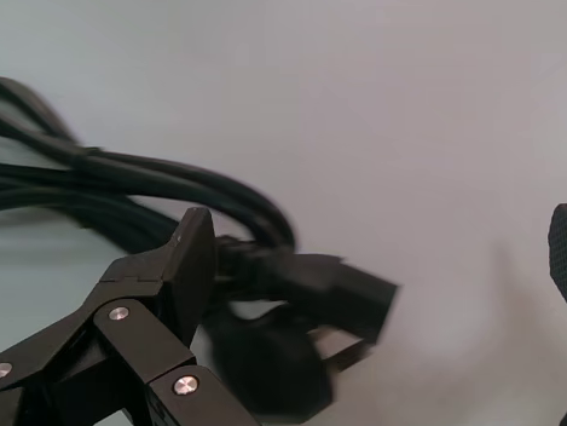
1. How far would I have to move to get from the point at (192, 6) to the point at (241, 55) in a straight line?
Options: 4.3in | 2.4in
4.3in
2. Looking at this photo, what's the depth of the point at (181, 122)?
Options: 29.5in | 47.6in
29.5in
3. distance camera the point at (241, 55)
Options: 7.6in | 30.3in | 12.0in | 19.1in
30.3in
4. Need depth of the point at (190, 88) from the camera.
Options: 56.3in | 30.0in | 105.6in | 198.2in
30.0in
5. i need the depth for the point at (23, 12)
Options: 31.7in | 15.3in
31.7in
